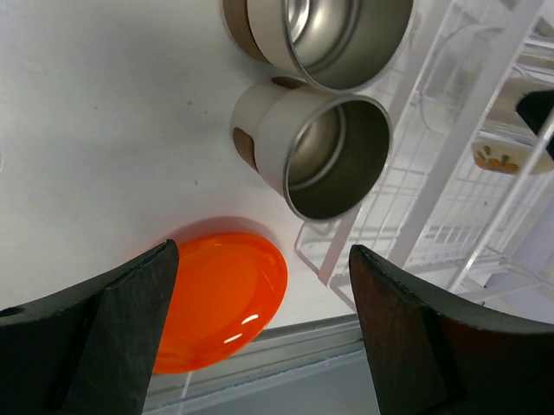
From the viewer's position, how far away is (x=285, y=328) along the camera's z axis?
39.6cm

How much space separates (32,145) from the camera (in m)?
0.18

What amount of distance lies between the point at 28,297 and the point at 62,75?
5.74 inches

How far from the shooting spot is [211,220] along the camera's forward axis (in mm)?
267

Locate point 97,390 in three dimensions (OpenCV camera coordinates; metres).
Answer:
(-0.045, 0.046, 0.085)

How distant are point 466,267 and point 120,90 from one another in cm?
22.9

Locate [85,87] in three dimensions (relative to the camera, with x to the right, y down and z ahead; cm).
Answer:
(-10.3, -6.6, 18.2)

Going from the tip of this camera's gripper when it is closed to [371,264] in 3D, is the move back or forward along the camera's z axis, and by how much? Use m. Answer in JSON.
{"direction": "back", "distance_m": 0.034}

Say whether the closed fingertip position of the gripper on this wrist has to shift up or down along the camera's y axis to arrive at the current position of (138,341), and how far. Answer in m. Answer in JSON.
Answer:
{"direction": "down", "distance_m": 0.025}

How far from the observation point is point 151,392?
325mm

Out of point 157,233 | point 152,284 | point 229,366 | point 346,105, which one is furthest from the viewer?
point 229,366

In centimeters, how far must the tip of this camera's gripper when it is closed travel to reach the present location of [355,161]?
10.8

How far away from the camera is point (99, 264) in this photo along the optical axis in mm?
235

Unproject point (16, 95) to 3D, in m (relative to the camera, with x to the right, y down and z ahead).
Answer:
(-0.130, -0.058, 0.169)

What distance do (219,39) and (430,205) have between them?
0.17m

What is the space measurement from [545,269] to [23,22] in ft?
2.07

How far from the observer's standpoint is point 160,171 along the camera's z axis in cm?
22.6

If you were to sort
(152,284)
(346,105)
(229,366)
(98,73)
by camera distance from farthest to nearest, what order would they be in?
(229,366)
(346,105)
(98,73)
(152,284)

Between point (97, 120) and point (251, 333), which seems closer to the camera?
point (97, 120)

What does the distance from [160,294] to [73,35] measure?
139mm

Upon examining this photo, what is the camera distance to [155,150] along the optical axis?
0.713ft

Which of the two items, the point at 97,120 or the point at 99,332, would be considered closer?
the point at 99,332

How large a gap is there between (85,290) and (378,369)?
0.296ft

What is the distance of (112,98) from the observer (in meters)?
0.19

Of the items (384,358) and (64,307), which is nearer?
(64,307)

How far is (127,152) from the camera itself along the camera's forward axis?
20.9 cm

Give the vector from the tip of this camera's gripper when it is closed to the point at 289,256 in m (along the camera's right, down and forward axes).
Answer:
(0.020, 0.028, 0.187)
